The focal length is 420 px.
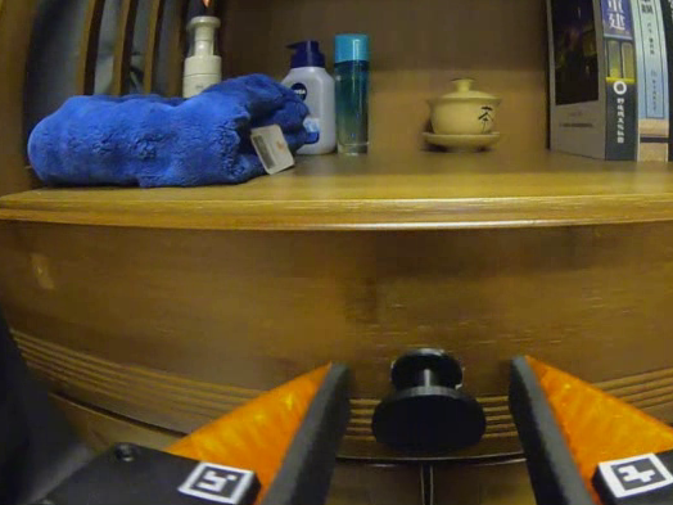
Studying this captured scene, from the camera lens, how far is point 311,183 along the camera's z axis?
220 mm

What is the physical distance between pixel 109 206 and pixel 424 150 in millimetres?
385

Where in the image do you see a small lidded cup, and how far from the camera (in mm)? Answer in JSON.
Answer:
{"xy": [465, 113], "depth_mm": 387}

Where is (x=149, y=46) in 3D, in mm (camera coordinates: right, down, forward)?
(-206, -225, 351)

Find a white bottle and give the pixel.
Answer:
(312,95)

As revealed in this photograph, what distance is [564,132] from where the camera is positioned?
1.271ft

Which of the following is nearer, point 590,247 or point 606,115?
point 590,247

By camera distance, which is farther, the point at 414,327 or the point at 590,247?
the point at 414,327

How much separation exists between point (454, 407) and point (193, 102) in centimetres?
21.5

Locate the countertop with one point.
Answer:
(495, 188)

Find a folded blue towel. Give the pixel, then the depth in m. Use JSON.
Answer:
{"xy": [161, 136], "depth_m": 0.207}

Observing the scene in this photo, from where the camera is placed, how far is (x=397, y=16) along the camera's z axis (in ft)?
1.44

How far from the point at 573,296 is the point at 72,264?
24.9cm

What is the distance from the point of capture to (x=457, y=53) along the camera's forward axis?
0.44 m

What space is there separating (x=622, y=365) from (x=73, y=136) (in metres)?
0.33

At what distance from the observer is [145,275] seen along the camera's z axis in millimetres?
192

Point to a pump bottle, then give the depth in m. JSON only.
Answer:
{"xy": [202, 57], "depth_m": 0.407}

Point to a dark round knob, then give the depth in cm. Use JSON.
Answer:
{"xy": [429, 404], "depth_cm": 14.8}

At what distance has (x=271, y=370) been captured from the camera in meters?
0.19

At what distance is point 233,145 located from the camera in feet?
0.68

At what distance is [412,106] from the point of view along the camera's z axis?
476 mm

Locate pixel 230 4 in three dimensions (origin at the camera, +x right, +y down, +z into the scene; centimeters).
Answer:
(-16.6, -37.1, 46.6)

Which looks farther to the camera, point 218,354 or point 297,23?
point 297,23
